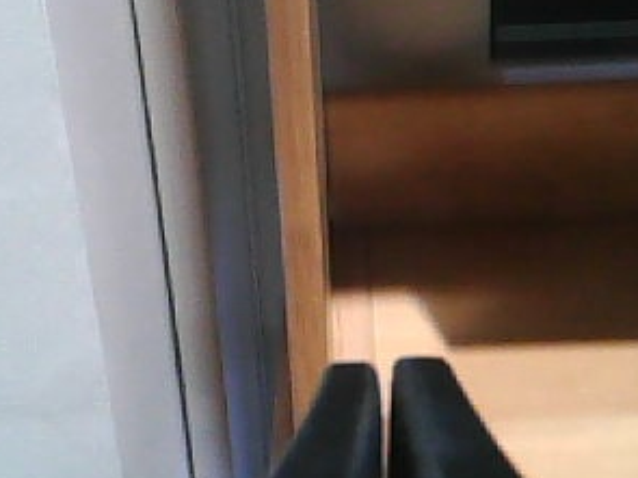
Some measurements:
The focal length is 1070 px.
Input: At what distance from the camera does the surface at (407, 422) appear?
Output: 10.2 centimeters.
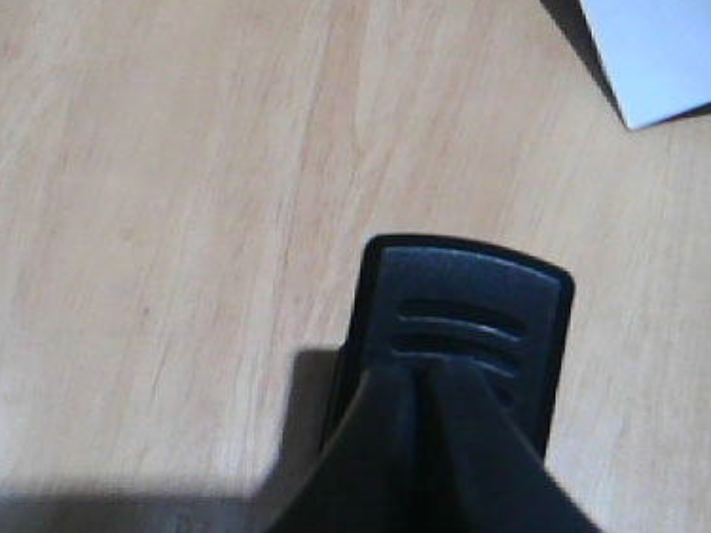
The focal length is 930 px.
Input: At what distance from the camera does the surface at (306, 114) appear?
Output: 23.4 centimeters.
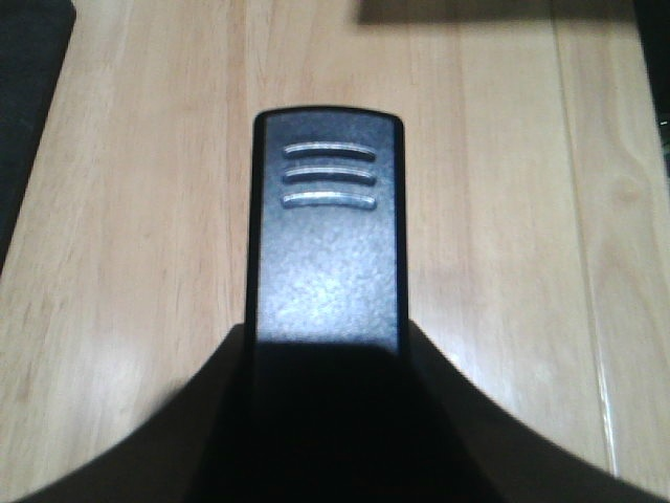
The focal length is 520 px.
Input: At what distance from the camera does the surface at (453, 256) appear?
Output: 22.2 centimeters.
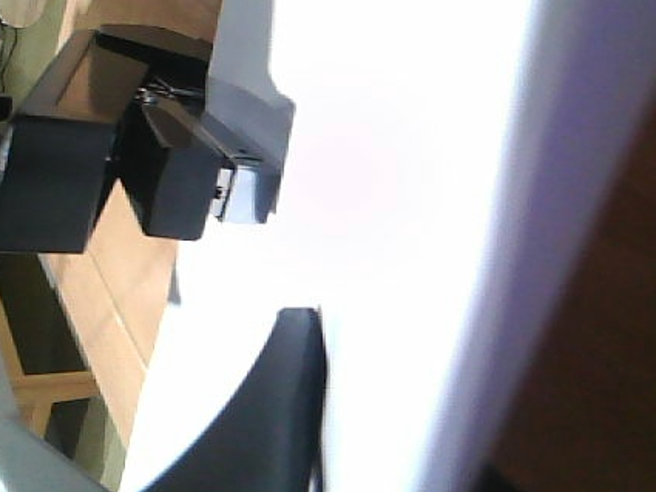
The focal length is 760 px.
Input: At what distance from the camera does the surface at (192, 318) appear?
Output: 23.5 centimeters.
